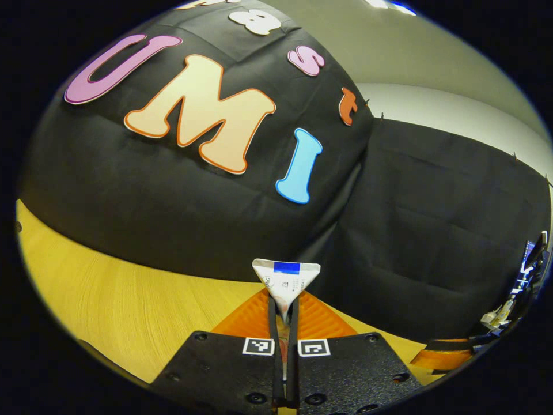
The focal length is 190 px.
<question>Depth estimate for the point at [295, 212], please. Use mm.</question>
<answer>650mm</answer>
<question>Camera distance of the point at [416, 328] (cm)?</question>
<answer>48.5cm</answer>
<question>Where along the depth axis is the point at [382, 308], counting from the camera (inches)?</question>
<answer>24.6in</answer>
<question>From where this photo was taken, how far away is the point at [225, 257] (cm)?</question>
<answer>52.5cm</answer>
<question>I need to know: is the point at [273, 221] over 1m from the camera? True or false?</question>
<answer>false</answer>
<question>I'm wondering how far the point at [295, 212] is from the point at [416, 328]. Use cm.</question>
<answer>87.0cm</answer>
